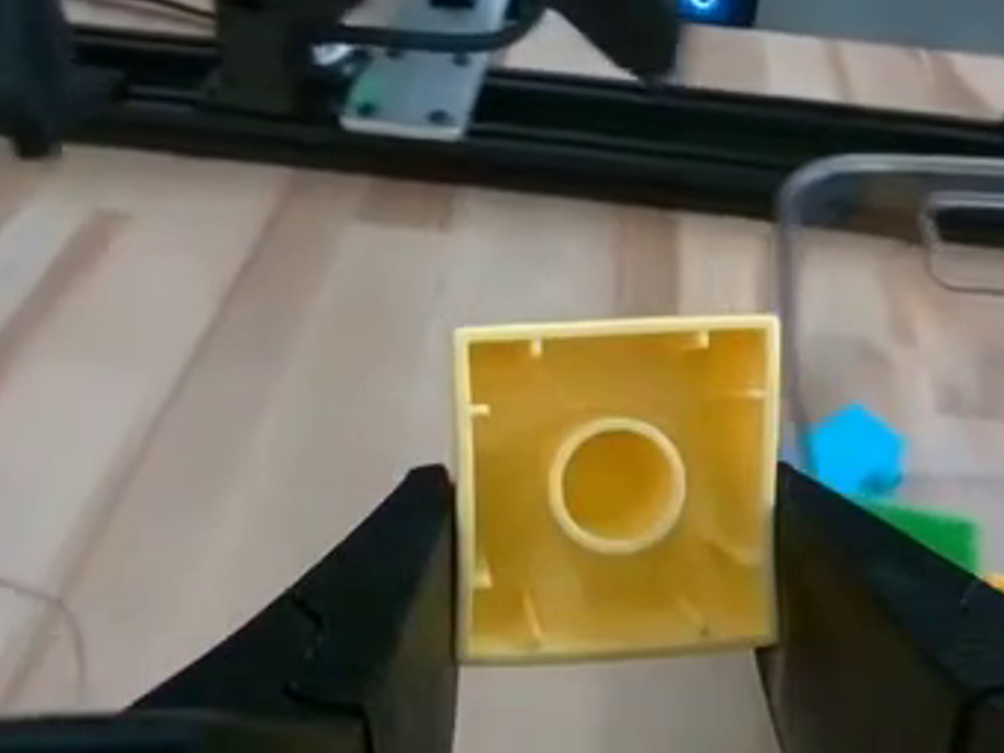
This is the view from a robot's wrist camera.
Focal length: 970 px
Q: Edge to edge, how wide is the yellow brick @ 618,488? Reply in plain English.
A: Somewhere near 3.0 centimeters.
